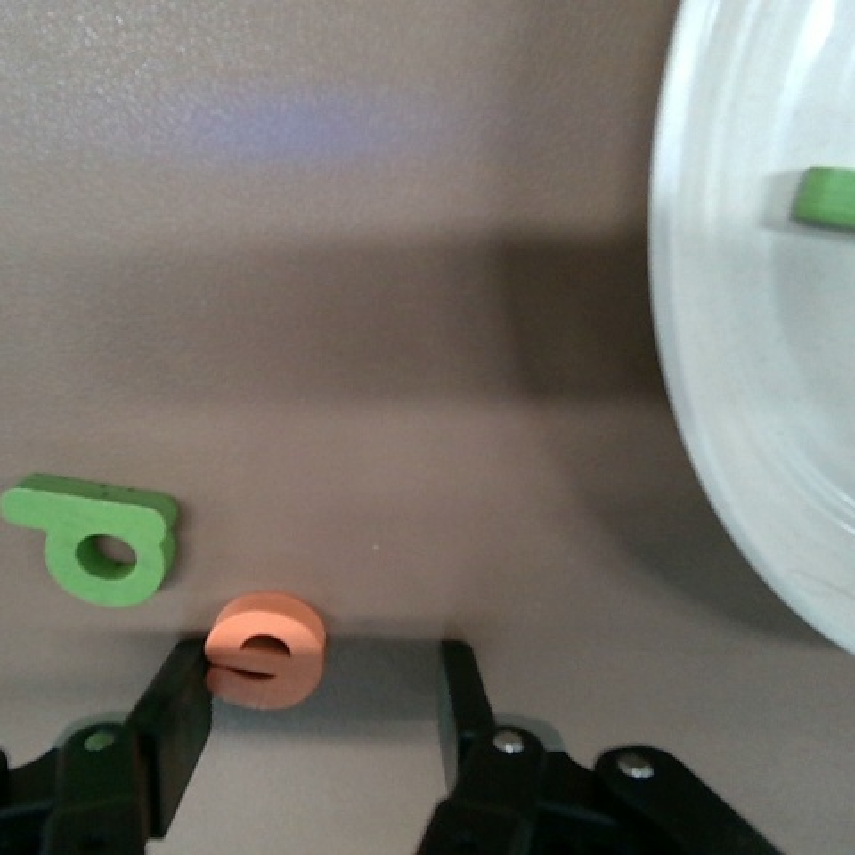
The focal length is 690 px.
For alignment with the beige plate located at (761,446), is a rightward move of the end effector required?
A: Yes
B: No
A

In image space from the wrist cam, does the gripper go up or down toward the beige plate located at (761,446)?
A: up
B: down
A

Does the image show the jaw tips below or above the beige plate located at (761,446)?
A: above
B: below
B

